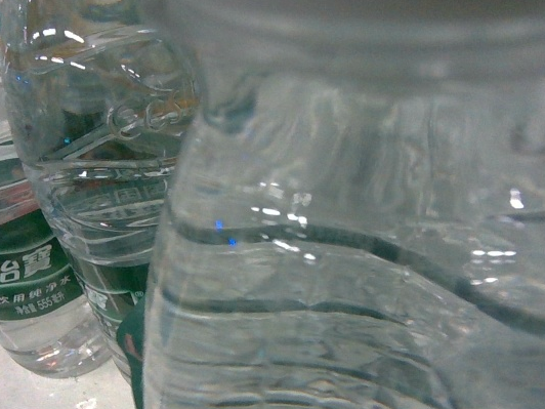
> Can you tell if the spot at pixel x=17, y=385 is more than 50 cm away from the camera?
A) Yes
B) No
B) No
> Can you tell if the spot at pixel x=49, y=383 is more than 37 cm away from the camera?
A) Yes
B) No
B) No
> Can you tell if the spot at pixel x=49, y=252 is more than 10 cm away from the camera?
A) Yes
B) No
A) Yes
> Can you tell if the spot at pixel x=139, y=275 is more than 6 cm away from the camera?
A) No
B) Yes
B) Yes
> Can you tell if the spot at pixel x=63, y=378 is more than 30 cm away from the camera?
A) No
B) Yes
A) No
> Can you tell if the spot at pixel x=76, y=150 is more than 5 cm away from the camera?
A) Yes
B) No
A) Yes
